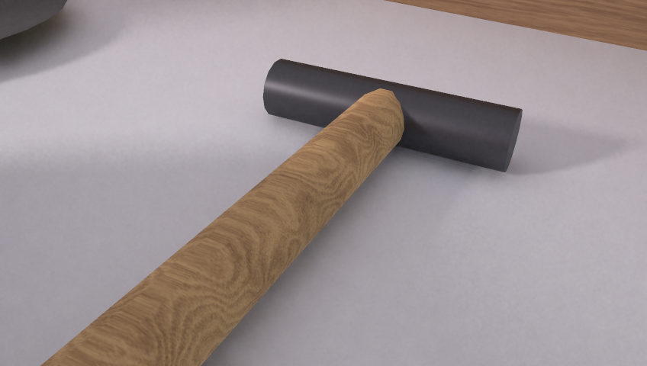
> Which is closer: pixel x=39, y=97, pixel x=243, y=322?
pixel x=243, y=322
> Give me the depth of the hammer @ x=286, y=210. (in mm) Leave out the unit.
179
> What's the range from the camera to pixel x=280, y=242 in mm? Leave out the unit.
172
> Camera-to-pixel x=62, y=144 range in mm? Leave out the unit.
258
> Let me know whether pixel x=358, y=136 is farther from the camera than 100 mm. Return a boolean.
true
